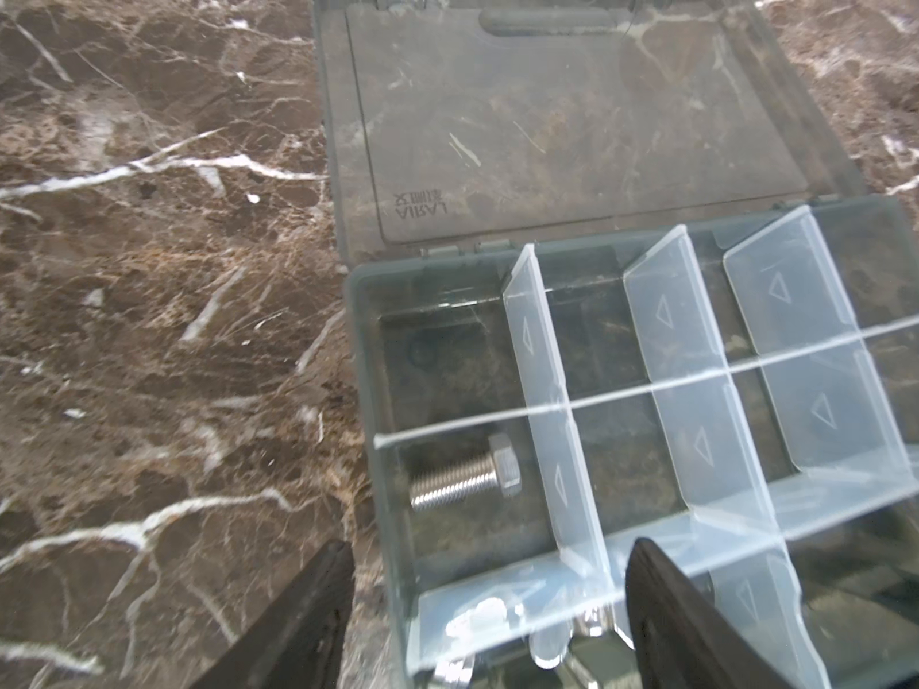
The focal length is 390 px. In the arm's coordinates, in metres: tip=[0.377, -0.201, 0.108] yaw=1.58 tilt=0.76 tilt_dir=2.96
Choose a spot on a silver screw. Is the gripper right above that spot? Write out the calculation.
Silver screw: at (490, 469)
Going straight down, the gripper lands at: (453, 512)
Error right in the picture ≈ 0.014 m
Error up in the picture ≈ 0.019 m
Picture right, in the arm's axes = (cos(yaw), sin(yaw)) = (cos(1.58), sin(1.58)) = (-0.009, 1.000)
Picture up, in the arm's axes = (-sin(yaw), cos(yaw)) = (-1.000, -0.009)
Move = error right * picture right + error up * picture up = 0.014 * (-0.009, 1.000) + 0.019 * (-1.000, -0.009) = (-0.019, 0.014) m
Target = tip + move = (0.377, -0.201) + (-0.019, 0.014) = (0.358, -0.187) m
Length of the move = sqrt((-0.019)^2 + 0.014^2) = 0.024 m
Lined up (within 0.02 m)? 0.024 >= 0.02, so no
